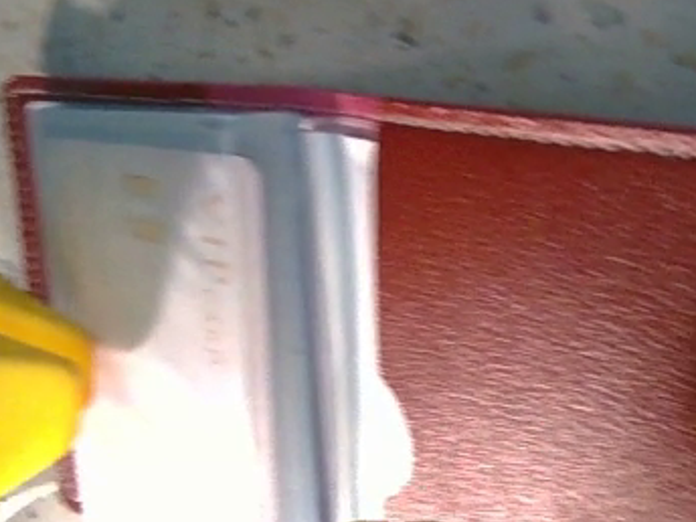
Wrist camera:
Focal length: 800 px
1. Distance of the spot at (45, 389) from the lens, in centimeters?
The camera is 12.9 cm from the spot at (45, 389).
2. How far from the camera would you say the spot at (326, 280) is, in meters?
Its depth is about 0.126 m.
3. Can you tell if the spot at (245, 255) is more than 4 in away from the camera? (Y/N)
Y.
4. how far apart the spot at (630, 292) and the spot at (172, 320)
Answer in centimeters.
About 8.1 cm apart.
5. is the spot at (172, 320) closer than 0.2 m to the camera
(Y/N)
Y.
